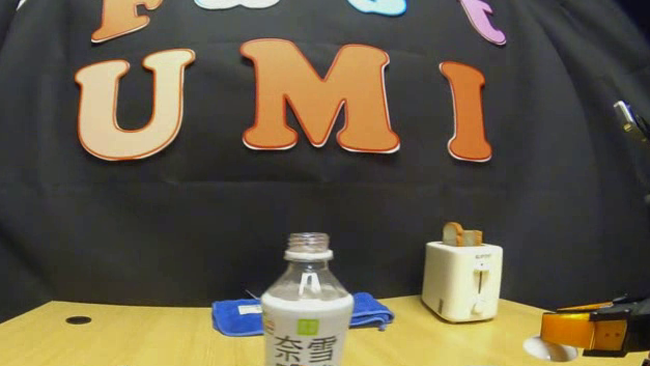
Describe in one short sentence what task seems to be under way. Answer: It looks like a robot is being set up to handle items on a table, though the exact task isn't clear.
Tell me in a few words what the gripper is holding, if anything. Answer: Nothing that can be seen.
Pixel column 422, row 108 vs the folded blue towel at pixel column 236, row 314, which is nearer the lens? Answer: folded blue towel at pixel column 236, row 314
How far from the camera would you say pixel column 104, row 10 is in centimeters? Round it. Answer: 66
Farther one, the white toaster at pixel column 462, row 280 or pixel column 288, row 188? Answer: pixel column 288, row 188
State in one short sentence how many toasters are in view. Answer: There is one toaster in view.
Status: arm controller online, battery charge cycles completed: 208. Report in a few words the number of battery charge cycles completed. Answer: 208 cycles
